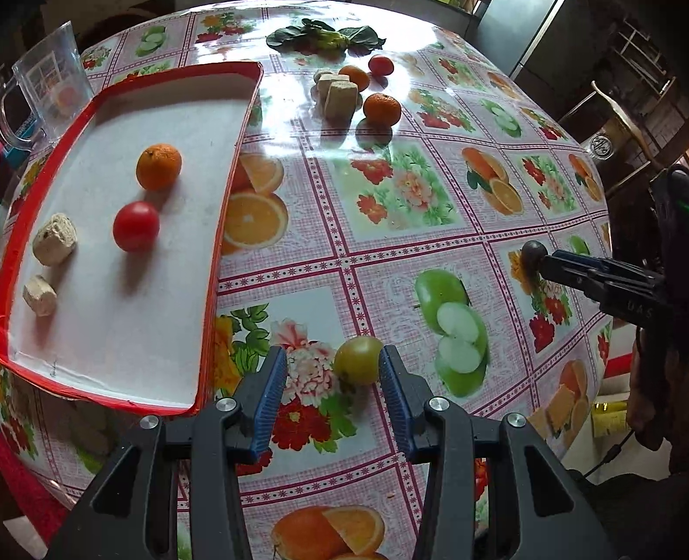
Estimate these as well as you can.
Of point (155, 189) and point (266, 102), the one with the larger depth is point (266, 102).
Of point (279, 426) and point (471, 357), the one with the larger depth is point (471, 357).
Of point (158, 274) and point (293, 130), the one with the larger depth is point (293, 130).
Looking through the camera, point (149, 245) is about 0.134 m away.
The estimated distance from point (155, 189) to point (158, 274) is 0.063 m.
Point (279, 426) and point (293, 130) sit about 0.220 m from each other.
The real-world distance between point (471, 357) and point (149, 245) is approximately 0.221 m.
